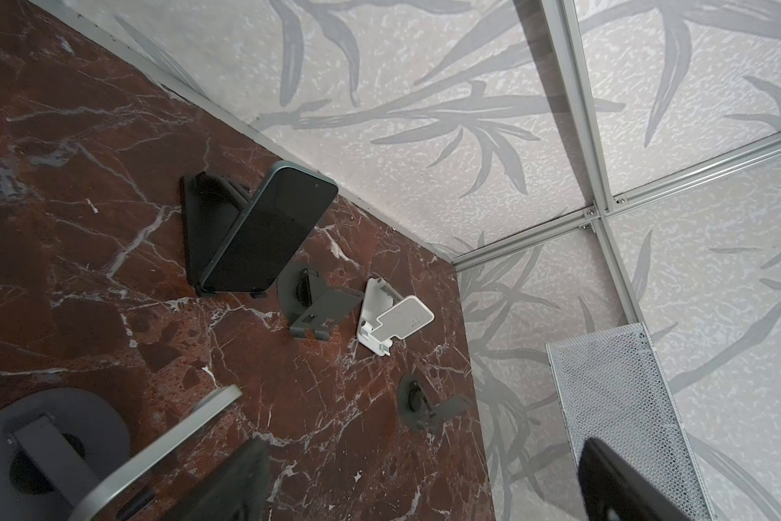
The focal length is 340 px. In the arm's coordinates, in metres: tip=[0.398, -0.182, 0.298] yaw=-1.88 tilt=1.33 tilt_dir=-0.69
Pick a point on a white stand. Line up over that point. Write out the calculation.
White stand: pixel (393, 315)
Spot straight below the gripper: (52, 513)
Gap right in the picture ≈ 0.254 m
Gap up in the picture ≈ 0.233 m
Picture right, in the arm's axes = (cos(yaw), sin(yaw)) = (cos(-1.88), sin(-1.88)) = (-0.304, -0.953)
Picture up, in the arm's axes = (-sin(yaw), cos(yaw)) = (0.953, -0.304)
Move = gap right × picture right + gap up × picture up = 0.254 × (-0.304, -0.953) + 0.233 × (0.953, -0.304) = (0.145, -0.313) m
Target = tip + move = (0.398, -0.182) + (0.145, -0.313) = (0.543, -0.495) m
Distance to move = √(0.145² + (-0.313)²) = 0.345 m
Lined up already (within 0.02 m)? 0.345 ≥ 0.02, so no
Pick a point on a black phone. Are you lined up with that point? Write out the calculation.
Black phone: pixel (246, 232)
Spot straight below the gripper: (52, 513)
Gap right in the picture ≈ 0.010 m
Gap up in the picture ≈ 0.189 m
Picture right, in the arm's axes = (cos(yaw), sin(yaw)) = (cos(-1.88), sin(-1.88)) = (-0.304, -0.953)
Picture up, in the arm's axes = (-sin(yaw), cos(yaw)) = (0.953, -0.304)
Move = gap right × picture right + gap up × picture up = 0.010 × (-0.304, -0.953) + 0.189 × (0.953, -0.304) = (0.177, -0.067) m
Target = tip + move = (0.398, -0.182) + (0.177, -0.067) = (0.575, -0.249) m
Distance to move = √(0.177² + (-0.067)²) = 0.189 m
Lined up (within 0.02 m)? 0.189 ≥ 0.02, so no
